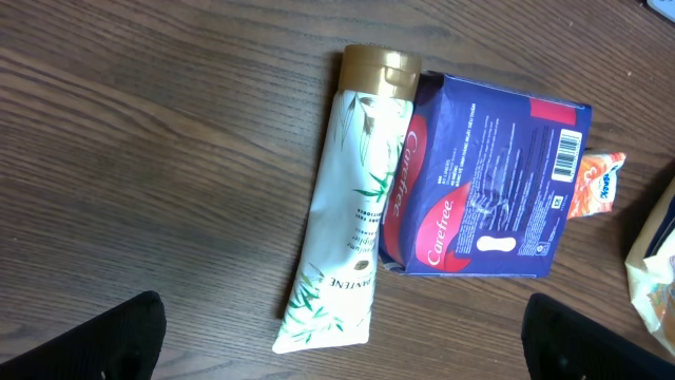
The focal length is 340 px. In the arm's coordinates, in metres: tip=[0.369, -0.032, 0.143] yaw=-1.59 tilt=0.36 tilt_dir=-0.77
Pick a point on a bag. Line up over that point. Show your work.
Bag: pixel (650, 262)
Where the gripper would land: (284, 198)
Offset right in the image ≈ 0.310 m
Offset up in the image ≈ -0.063 m
Image right, in the arm's axes = (cos(yaw), sin(yaw)) = (cos(-1.59), sin(-1.59)) = (-0.019, -1.000)
Image up, in the arm's axes = (-sin(yaw), cos(yaw)) = (1.000, -0.019)
Move = offset right · image right + offset up · image up = 0.310 · (-0.019, -1.000) + (-0.063) · (1.000, -0.019) = (-0.069, -0.309) m
Target = tip + move = (0.369, -0.032) + (-0.069, -0.309) = (0.300, -0.341) m
Length of the move = √((-0.069)² + (-0.309)²) = 0.317 m
Lined up to begin with (within 0.02 m)? 0.317 ≥ 0.02, so no
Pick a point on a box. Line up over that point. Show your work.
Box: pixel (475, 220)
Where the gripper would land: (284, 198)
Offset right in the image ≈ 0.110 m
Offset up in the image ≈ -0.006 m
Image right, in the arm's axes = (cos(yaw), sin(yaw)) = (cos(-1.59), sin(-1.59)) = (-0.019, -1.000)
Image up, in the arm's axes = (-sin(yaw), cos(yaw)) = (1.000, -0.019)
Move = offset right · image right + offset up · image up = 0.110 · (-0.019, -1.000) + (-0.006) · (1.000, -0.019) = (-0.008, -0.110) m
Target = tip + move = (0.369, -0.032) + (-0.008, -0.110) = (0.361, -0.142) m
Length of the move = √((-0.008)² + (-0.110)²) = 0.110 m
Lined up to begin with (within 0.02 m)? 0.110 ≥ 0.02, so no
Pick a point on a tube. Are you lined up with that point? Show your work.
Tube: pixel (327, 318)
Where the gripper would land: (284, 198)
Offset right in the image ≈ 0.024 m
Offset up in the image ≈ -0.078 m
Image right, in the arm's axes = (cos(yaw), sin(yaw)) = (cos(-1.59), sin(-1.59)) = (-0.019, -1.000)
Image up, in the arm's axes = (-sin(yaw), cos(yaw)) = (1.000, -0.019)
Move = offset right · image right + offset up · image up = 0.024 · (-0.019, -1.000) + (-0.078) · (1.000, -0.019) = (-0.078, -0.023) m
Target = tip + move = (0.369, -0.032) + (-0.078, -0.023) = (0.291, -0.055) m
Length of the move = √((-0.078)² + (-0.023)²) = 0.081 m
Lined up (within 0.02 m)? 0.081 ≥ 0.02, so no
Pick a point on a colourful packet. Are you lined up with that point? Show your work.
Colourful packet: pixel (601, 164)
Where the gripper would land: (284, 198)
Offset right in the image ≈ 0.239 m
Offset up in the image ≈ 0.024 m
Image right, in the arm's axes = (cos(yaw), sin(yaw)) = (cos(-1.59), sin(-1.59)) = (-0.019, -1.000)
Image up, in the arm's axes = (-sin(yaw), cos(yaw)) = (1.000, -0.019)
Move = offset right · image right + offset up · image up = 0.239 · (-0.019, -1.000) + 0.024 · (1.000, -0.019) = (0.019, -0.239) m
Target = tip + move = (0.369, -0.032) + (0.019, -0.239) = (0.388, -0.271) m
Length of the move = √(0.019² + (-0.239)²) = 0.240 m
Lined up (within 0.02 m)? 0.240 ≥ 0.02, so no
